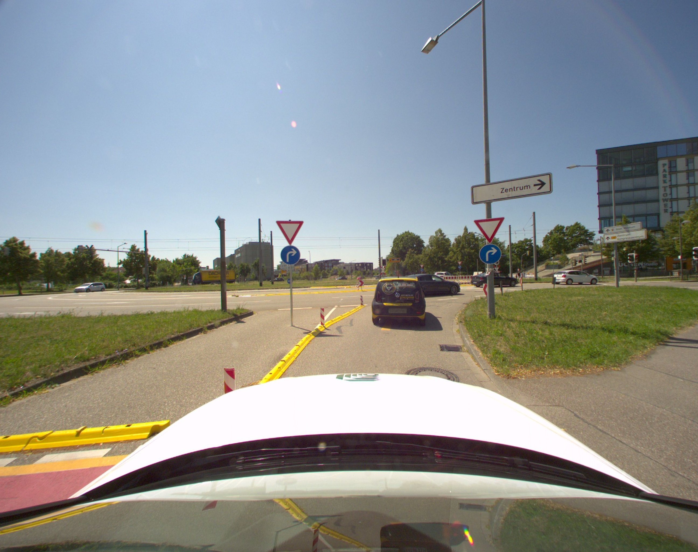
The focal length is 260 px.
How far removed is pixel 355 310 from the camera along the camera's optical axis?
11228mm

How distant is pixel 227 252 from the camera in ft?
35.0

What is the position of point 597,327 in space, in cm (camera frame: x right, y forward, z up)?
(581, 624, -126)

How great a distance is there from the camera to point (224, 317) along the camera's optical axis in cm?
878

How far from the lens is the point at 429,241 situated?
69394mm

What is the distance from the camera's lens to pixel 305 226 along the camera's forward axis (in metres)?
8.50

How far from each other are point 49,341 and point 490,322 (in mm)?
10684

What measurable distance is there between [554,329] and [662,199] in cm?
8313

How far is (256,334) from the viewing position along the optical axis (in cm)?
694

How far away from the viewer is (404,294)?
297 inches

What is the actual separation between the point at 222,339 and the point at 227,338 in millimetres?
190

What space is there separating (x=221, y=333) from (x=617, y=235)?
27821 millimetres

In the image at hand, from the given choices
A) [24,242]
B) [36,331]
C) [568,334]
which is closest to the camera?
[568,334]

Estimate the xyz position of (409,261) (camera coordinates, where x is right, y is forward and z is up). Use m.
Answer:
(16.07, 74.78, 3.82)

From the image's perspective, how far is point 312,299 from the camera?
1606cm

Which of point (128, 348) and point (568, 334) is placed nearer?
point (128, 348)

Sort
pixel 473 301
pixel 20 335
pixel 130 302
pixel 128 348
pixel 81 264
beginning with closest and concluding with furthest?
pixel 128 348, pixel 20 335, pixel 473 301, pixel 130 302, pixel 81 264

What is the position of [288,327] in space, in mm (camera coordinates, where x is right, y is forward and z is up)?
(-1993, 7948, -1591)

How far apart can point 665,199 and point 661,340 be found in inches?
3243

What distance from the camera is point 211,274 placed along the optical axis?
198 feet

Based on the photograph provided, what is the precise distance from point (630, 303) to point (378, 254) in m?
34.9

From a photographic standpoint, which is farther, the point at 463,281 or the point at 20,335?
the point at 463,281

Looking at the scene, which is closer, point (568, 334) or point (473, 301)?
point (568, 334)
